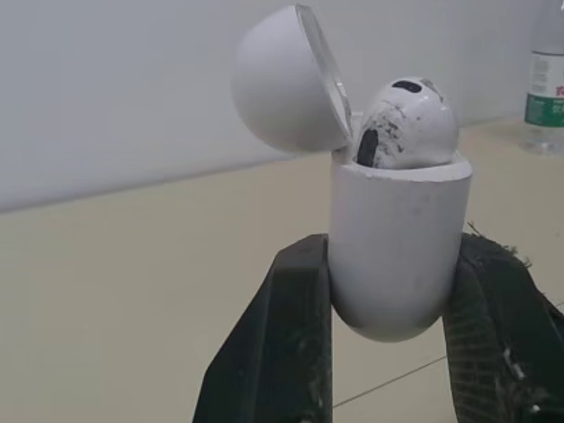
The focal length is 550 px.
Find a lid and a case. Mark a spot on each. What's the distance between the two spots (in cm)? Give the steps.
Lid: at (288, 79), depth ≈ 6.8 cm
Case: at (395, 240), depth ≈ 7.7 cm
Offset in the image plane ≈ 2.5 cm
Depth offset = 7.7 - 6.8 = 0.9 cm
Straight-line distance = √(offset in the image plane² + depth offset²) = √(2.5² + 0.9²) = 2.7 cm
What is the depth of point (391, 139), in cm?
7.7
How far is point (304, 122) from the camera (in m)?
0.07
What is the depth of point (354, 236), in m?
0.08
